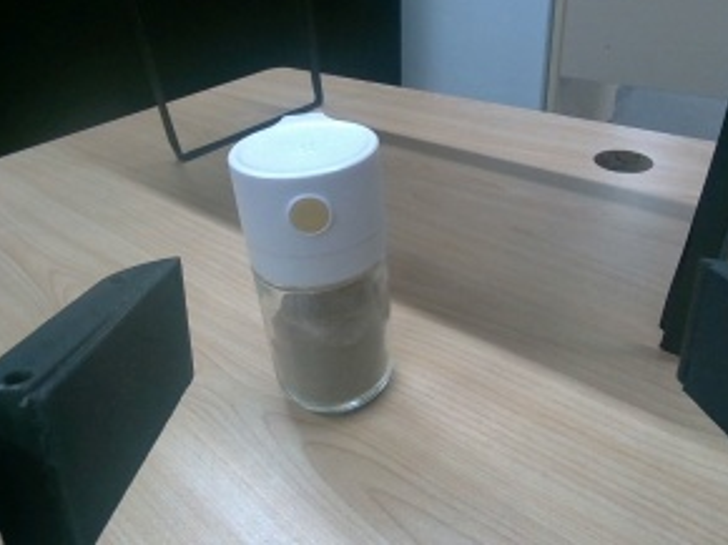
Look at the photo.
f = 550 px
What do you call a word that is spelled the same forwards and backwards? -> A palindrome
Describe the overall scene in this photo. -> A glass container with a white lid and a greyish-brown powder inside stands on a light wood-grain tabletop. Dark gripper jaws reach in from the left and right edges. Behind it are a thin dark metal frame and a round dark spot on the table.
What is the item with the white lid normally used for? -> Storing and dispensing seasoning
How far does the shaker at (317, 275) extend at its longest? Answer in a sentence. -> The span of the shaker at (317, 275) along its longest direction is 16.8 cm.
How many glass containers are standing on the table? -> One
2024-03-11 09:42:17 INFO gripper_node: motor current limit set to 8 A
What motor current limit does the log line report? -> The log line reports a motor current limit of 8 A.
